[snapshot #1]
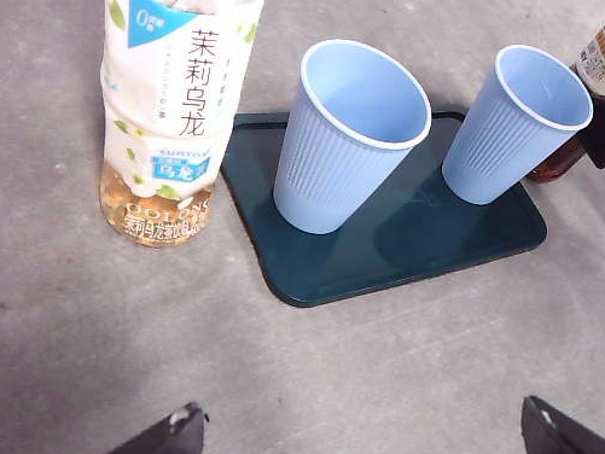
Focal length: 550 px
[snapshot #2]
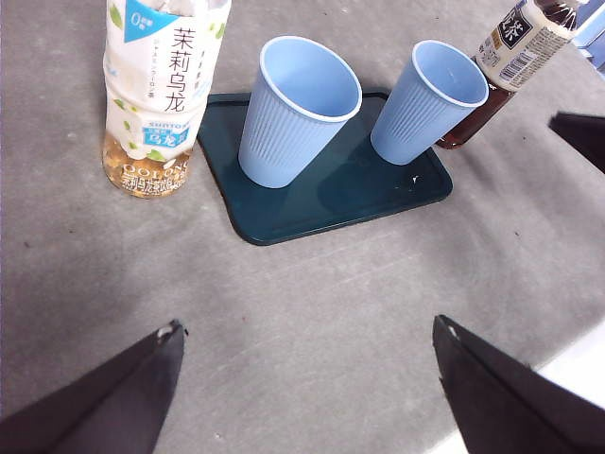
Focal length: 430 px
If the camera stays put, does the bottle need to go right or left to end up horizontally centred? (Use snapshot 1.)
right
